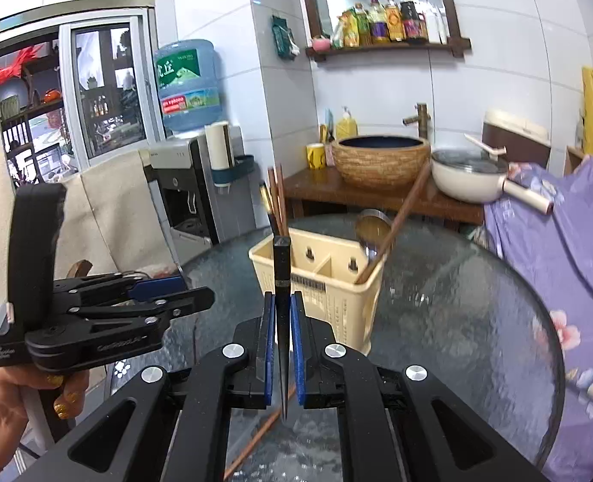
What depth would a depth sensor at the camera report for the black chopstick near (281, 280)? 11.7cm.
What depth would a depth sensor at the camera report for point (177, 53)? 73.8cm.
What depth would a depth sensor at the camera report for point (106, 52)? 73.0cm.
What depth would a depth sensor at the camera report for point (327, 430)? 24.4cm.
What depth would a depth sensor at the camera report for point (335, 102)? 117.2cm.
